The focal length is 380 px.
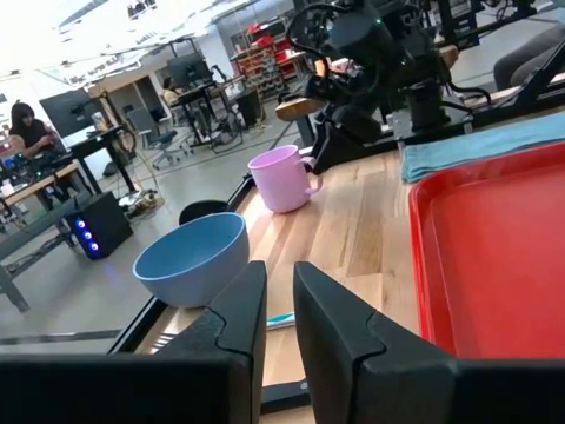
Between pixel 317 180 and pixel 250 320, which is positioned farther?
pixel 317 180

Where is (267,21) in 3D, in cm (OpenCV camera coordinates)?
(-21.0, -261.5, 523.8)

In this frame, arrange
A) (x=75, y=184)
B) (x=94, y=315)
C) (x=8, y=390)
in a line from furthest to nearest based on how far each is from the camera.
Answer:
(x=75, y=184)
(x=94, y=315)
(x=8, y=390)

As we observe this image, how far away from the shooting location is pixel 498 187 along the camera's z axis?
47.8 cm

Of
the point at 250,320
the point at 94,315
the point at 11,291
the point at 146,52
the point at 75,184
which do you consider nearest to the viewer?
the point at 250,320

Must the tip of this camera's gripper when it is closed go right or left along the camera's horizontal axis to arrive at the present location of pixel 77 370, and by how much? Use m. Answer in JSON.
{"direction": "left", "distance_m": 0.020}

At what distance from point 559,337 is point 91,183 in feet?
12.978

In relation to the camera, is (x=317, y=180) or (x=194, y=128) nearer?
(x=317, y=180)

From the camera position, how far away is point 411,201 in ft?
1.545

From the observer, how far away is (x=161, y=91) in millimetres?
5325

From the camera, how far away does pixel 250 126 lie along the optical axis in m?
5.525

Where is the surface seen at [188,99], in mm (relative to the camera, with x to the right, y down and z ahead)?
(-1313, -1572, 5240)

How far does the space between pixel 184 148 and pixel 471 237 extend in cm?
549.4

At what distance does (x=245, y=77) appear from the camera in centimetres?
531.4

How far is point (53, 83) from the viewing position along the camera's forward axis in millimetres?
4799

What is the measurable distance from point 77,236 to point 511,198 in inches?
141.74

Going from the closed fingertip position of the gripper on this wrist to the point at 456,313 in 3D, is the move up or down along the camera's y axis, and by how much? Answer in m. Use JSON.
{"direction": "down", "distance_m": 0.061}

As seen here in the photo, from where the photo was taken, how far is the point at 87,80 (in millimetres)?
5015

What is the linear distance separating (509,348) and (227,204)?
0.513 metres

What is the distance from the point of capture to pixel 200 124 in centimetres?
547.7

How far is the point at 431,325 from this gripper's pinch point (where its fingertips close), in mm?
223

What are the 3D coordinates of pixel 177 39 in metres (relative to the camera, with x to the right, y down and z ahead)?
(-1.507, -2.462, 5.323)

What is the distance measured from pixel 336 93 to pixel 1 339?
313.2 centimetres

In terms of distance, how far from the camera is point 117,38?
16.762 feet

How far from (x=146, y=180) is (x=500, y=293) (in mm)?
4979

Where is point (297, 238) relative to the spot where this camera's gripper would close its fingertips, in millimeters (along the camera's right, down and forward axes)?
(19, 17, 427)

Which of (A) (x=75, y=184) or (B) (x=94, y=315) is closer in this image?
(B) (x=94, y=315)
